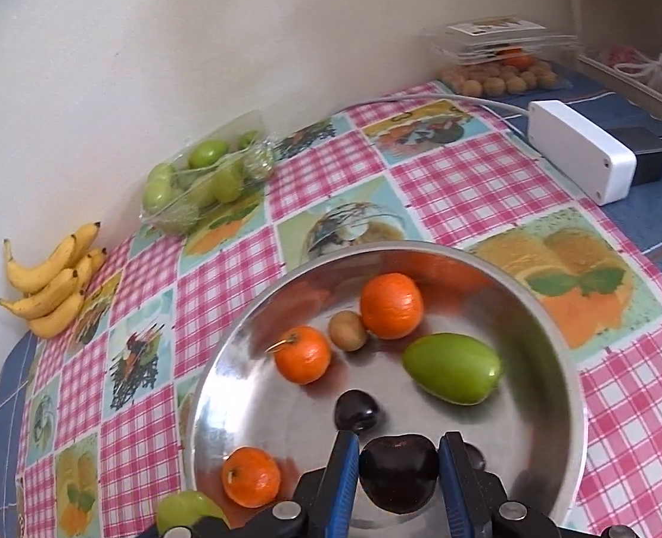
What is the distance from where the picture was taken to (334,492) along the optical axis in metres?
0.079

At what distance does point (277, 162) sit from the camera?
46.1 centimetres

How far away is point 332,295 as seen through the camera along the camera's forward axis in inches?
10.17

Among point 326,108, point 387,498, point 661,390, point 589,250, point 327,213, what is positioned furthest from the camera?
point 326,108

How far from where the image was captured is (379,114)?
444mm

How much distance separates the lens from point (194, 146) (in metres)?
0.461

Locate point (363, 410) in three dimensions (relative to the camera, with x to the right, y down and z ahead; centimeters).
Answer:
(1.6, 7.6, 18.7)

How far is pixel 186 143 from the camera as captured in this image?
48.8cm

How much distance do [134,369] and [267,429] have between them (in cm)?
19.2

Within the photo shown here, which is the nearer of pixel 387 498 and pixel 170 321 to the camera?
pixel 387 498

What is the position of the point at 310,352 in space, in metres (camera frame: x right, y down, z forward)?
(-0.013, 0.050, 0.218)

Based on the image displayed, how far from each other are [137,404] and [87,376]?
5.30 inches

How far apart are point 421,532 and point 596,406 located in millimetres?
119

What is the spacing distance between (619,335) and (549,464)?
9.7cm

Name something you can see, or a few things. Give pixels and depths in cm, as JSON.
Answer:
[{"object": "metal plate", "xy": [543, 336], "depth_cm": 15.9}, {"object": "dark cherry", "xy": [400, 473], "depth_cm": 10.5}, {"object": "small brown fruit", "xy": [348, 330], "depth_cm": 22.4}, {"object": "green mango", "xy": [452, 367], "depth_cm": 17.1}]

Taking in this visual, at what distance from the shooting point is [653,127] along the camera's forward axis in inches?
10.69

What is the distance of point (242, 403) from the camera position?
0.238 meters

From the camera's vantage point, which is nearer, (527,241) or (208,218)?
(527,241)
